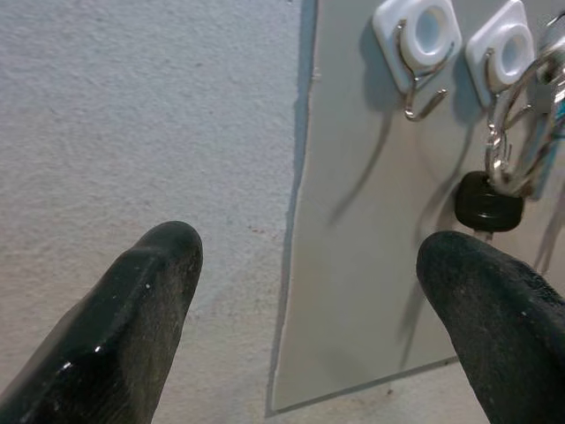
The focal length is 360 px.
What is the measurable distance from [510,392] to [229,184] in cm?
12.3

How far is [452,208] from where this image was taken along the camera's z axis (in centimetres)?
21.7

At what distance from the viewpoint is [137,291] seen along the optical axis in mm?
65

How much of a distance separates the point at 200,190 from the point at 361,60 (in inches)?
3.62

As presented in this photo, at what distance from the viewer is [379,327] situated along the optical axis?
0.22m

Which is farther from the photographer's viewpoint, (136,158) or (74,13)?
(136,158)

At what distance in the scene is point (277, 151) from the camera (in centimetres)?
16.5

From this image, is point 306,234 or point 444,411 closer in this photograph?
point 306,234

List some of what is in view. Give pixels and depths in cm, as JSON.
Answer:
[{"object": "black-headed key", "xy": [489, 200], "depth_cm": 20.3}]

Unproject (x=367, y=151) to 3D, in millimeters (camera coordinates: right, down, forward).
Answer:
(39, -30, 180)

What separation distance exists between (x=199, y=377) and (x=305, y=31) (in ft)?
0.55

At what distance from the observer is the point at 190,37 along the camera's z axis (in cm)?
13.7

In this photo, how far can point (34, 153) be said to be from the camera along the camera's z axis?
0.12m

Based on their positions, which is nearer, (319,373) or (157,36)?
(157,36)

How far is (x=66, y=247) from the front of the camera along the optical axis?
0.14m

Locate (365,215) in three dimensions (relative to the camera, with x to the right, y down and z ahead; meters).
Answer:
(0.040, 0.001, 0.191)

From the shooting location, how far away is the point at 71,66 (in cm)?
12.3

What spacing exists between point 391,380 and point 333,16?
0.22 metres
